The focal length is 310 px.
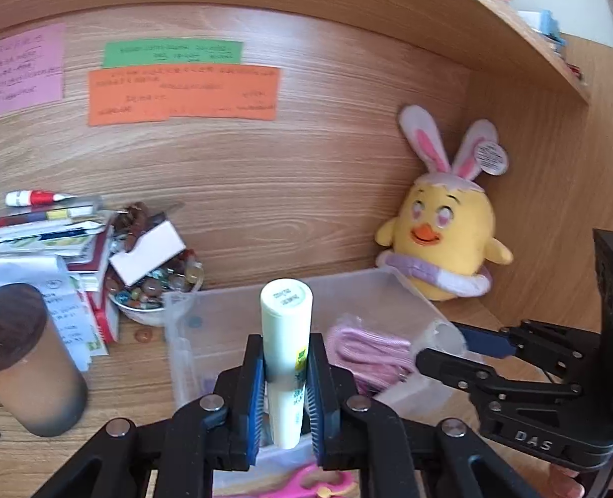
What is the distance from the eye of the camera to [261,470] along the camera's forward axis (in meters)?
0.179

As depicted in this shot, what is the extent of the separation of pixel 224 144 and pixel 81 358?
283mm

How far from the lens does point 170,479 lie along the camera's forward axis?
0.144ft

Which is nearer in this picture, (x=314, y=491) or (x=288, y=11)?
(x=314, y=491)

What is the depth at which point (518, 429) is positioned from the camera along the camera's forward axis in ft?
0.325

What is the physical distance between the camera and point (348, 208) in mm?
452

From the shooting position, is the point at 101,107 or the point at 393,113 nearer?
the point at 101,107

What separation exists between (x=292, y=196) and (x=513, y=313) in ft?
1.236

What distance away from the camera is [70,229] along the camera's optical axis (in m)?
0.203

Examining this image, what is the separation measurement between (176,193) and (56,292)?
177 millimetres

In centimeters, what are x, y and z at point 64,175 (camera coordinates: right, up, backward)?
(-26.2, 8.5, -25.5)

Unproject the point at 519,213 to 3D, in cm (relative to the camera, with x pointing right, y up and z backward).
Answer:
(31.3, 5.6, -37.4)

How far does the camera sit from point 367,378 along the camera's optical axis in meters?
0.271

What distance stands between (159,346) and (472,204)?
41.9 cm

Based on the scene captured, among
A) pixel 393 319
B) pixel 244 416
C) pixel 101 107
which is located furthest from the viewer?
pixel 393 319

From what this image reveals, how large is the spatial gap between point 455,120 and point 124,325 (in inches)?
22.32

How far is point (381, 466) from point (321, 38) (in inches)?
15.16

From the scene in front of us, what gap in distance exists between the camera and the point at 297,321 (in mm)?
92

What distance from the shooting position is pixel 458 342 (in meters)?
0.193

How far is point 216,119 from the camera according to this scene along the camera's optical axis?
1.014 feet

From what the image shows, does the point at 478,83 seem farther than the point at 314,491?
Yes

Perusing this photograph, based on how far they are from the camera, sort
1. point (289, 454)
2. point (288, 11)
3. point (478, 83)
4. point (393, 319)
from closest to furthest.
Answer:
1. point (289, 454)
2. point (288, 11)
3. point (393, 319)
4. point (478, 83)

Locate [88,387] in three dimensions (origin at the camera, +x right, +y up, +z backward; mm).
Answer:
(-213, -134, -224)
